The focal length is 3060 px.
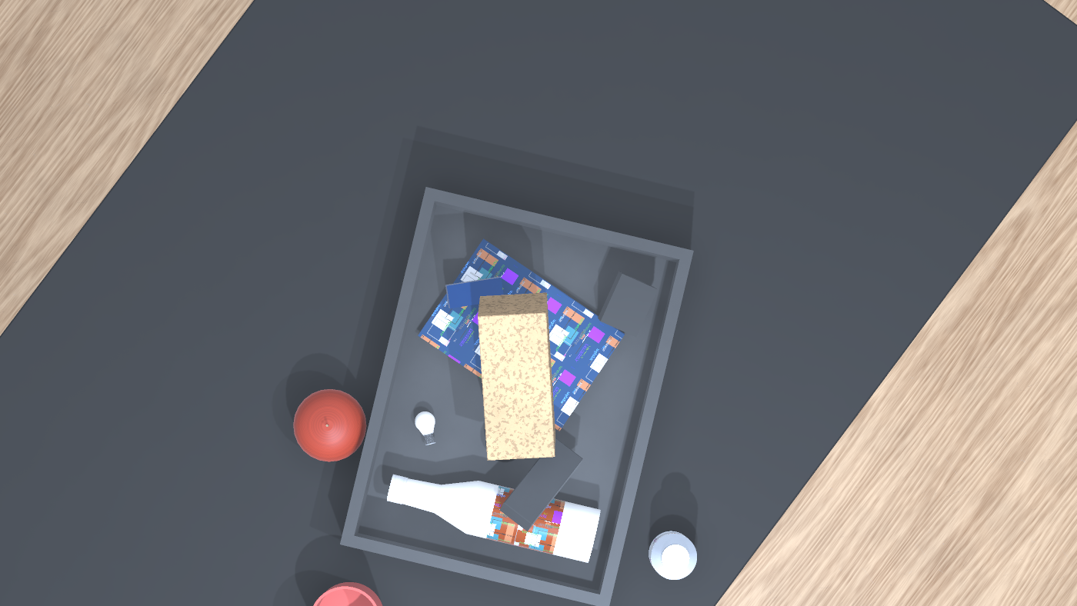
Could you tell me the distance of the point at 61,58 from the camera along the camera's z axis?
4.119 metres

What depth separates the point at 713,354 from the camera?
3.402 meters

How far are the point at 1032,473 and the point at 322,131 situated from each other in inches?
47.73

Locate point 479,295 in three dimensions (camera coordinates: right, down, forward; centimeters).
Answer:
(-6.5, -0.8, 337.1)

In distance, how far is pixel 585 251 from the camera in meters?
3.402

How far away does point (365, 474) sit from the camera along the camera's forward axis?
332.2 cm

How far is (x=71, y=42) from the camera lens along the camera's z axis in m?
4.120

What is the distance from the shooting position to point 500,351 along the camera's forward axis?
323.9cm

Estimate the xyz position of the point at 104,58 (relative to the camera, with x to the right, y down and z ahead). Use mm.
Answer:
(-585, -330, 4119)

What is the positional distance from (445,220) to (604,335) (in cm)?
21.9

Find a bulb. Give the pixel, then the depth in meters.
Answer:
(425, 425), 3.374 meters

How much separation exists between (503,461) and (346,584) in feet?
0.718

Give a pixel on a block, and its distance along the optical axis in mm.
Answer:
(541, 486), 3315 mm

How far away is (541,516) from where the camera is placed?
3.334m

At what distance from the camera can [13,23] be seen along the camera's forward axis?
4121mm

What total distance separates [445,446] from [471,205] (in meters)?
0.274
